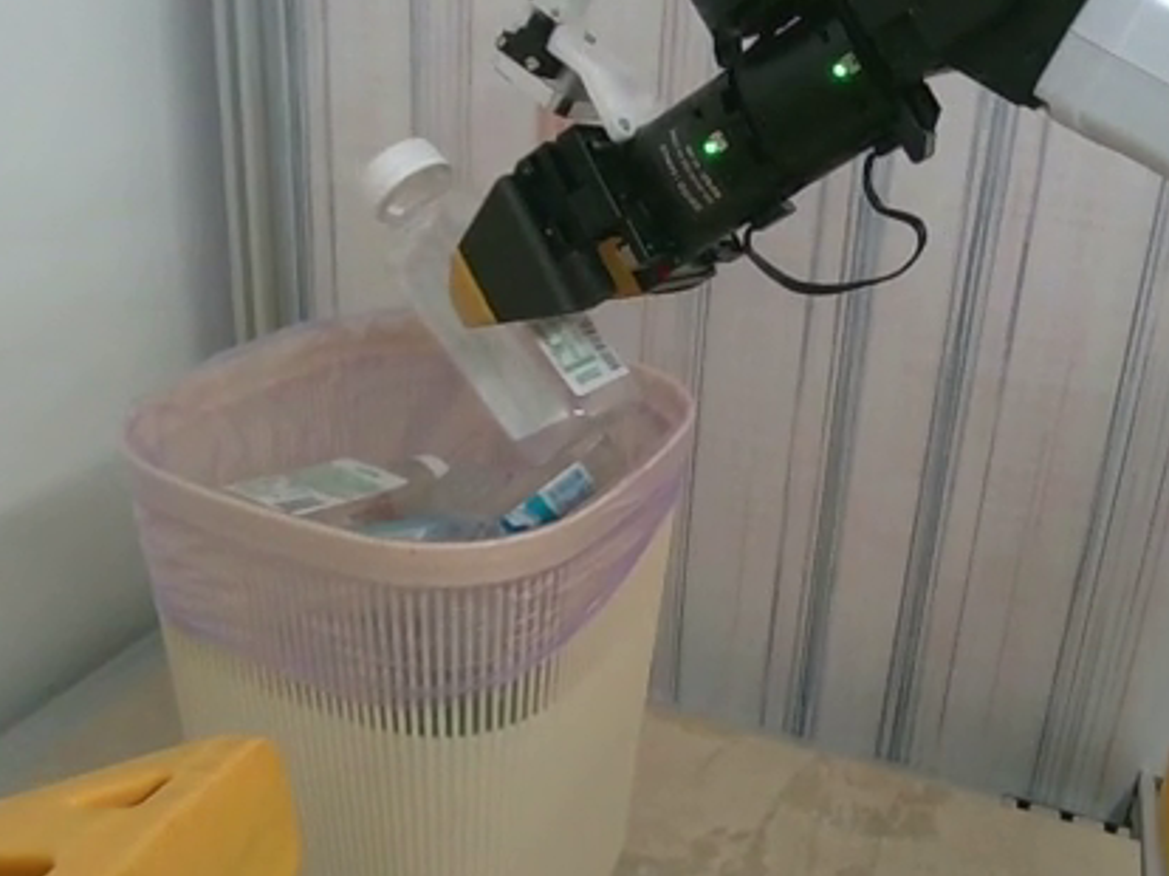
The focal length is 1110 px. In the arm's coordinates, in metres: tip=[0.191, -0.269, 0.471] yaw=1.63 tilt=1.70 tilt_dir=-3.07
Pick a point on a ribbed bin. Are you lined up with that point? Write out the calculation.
Ribbed bin: at (447, 690)
Spot straight below the gripper: below the image
Error right in the image ≈ -0.101 m
Error up in the image ≈ 0.319 m
Image right, in the arm's axes = (cos(yaw), sin(yaw)) = (cos(1.63), sin(1.63)) = (-0.059, 0.998)
Image up, in the arm's axes = (-sin(yaw), cos(yaw)) = (-0.998, -0.059)
Move = error right × image right + error up × image up = -0.101 × (-0.059, 0.998) + 0.319 × (-0.998, -0.059) = (-0.312, -0.120) m
Goal = tip + move = (0.191, -0.269) + (-0.312, -0.120) = (-0.121, -0.389) m
Length of the move = √((-0.312)² + (-0.120)²) = 0.334 m
Lined up (within 0.02 m)? 0.334 ≥ 0.02, so no
